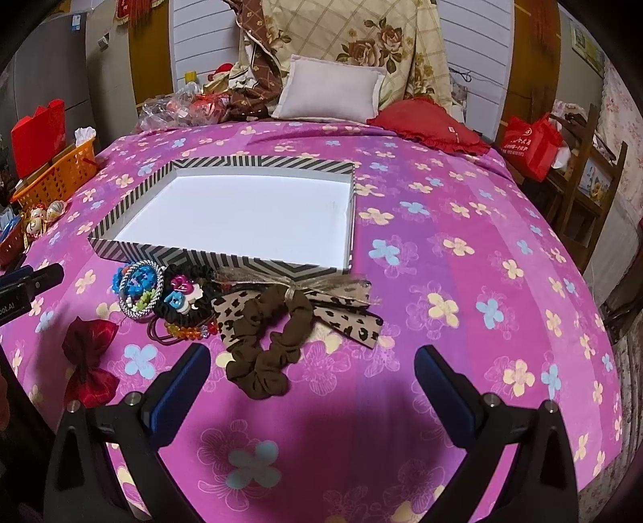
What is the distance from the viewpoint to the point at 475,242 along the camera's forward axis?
280mm

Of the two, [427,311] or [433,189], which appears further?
[433,189]

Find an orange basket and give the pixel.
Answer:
(56, 173)

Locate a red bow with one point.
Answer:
(87, 362)

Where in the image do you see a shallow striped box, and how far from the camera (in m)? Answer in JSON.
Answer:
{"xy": [225, 258], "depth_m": 0.198}

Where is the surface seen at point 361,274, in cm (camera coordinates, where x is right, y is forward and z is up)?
(5.0, 23.6, 0.2)

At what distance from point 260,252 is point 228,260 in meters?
0.057

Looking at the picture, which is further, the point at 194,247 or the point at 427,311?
the point at 194,247

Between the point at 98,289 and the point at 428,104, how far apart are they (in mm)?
1038

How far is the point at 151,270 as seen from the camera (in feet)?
0.709

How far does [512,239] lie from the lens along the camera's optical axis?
29.7cm

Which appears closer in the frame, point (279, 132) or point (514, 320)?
point (514, 320)

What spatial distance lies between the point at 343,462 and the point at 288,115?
1.014 m

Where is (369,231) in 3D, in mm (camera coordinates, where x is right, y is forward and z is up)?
(71, 283, 52)

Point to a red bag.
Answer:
[531,141]

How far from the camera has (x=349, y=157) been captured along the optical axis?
1.482ft

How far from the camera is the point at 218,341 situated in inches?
7.27

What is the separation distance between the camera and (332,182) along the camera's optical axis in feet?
1.176

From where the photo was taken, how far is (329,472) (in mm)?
121

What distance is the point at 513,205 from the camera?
0.383 m

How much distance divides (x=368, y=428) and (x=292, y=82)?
1.127m
